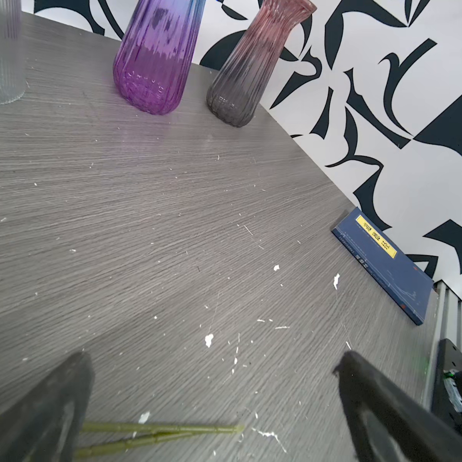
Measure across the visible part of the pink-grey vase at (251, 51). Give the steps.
True size ≈ 7.7 cm
Edge pixels: (237, 43), (275, 65)
Size in pixels = √((275 − 237)² + (65 − 43)²) = 44 px
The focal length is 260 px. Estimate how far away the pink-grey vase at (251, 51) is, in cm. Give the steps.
Distance from the camera = focal length × true size ÷ size in pixels = 260 × 7.7 ÷ 44 = 45.5 cm
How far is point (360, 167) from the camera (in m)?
0.635
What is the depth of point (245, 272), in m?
0.292
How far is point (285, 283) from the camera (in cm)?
31.4
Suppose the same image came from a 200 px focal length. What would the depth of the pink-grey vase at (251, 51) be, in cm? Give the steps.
Distance from the camera = focal length × true size ÷ size in pixels = 200 × 7.7 ÷ 44 = 35.0 cm
